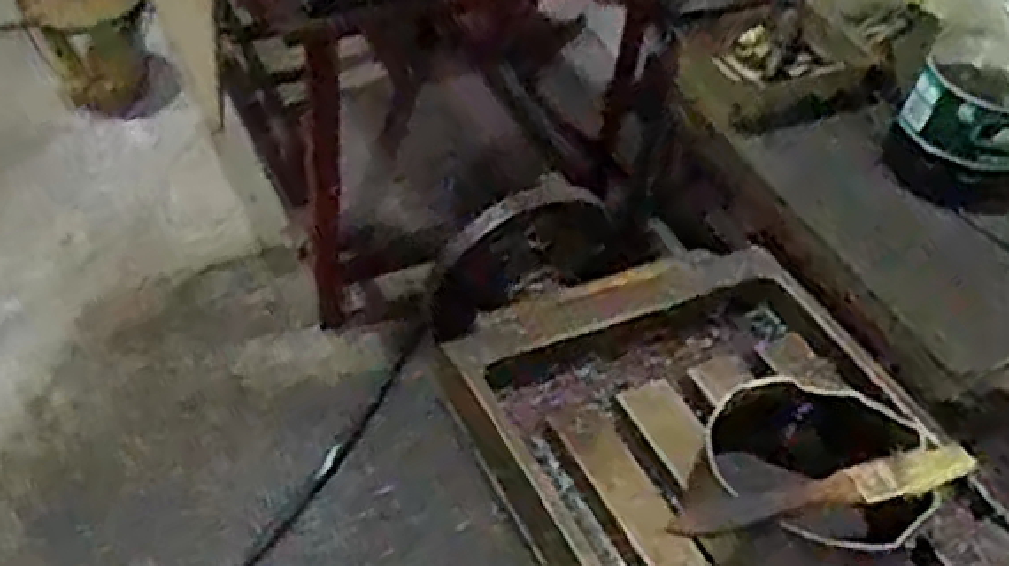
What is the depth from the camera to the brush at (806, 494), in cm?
47.0
